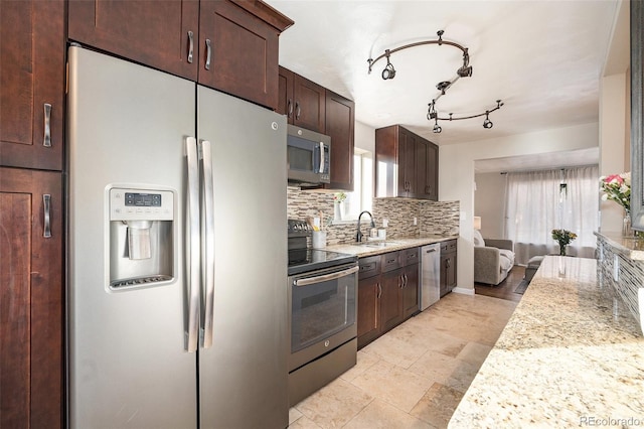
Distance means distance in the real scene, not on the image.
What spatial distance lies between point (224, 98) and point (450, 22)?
1.45m

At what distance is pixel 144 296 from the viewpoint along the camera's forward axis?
108cm

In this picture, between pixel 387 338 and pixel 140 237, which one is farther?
pixel 387 338

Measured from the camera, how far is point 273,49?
5.32 feet

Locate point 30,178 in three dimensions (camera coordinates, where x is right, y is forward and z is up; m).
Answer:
(-0.93, 0.91, 0.11)

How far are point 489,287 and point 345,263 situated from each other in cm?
400

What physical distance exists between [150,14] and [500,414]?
1677 mm

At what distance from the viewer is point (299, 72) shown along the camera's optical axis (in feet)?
7.90

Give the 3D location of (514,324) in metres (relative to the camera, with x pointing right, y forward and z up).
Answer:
(0.68, 1.01, -0.39)

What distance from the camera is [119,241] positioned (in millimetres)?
1068

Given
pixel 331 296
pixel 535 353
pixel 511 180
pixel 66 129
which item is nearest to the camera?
pixel 535 353

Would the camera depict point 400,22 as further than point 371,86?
No

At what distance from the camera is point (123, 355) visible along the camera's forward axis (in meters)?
1.03

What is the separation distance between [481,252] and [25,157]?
575cm

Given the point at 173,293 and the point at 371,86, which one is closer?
the point at 173,293

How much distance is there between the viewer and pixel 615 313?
1.11m

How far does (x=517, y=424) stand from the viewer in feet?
1.69

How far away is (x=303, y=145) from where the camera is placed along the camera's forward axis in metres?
2.22

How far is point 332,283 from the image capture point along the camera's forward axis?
2.12 m

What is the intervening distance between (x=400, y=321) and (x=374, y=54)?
2.73 meters

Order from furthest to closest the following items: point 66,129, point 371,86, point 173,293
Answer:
1. point 371,86
2. point 173,293
3. point 66,129

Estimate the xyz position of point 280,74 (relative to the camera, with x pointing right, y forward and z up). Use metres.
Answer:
(-0.32, 2.14, 1.06)

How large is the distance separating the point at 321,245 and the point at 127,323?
6.27 feet
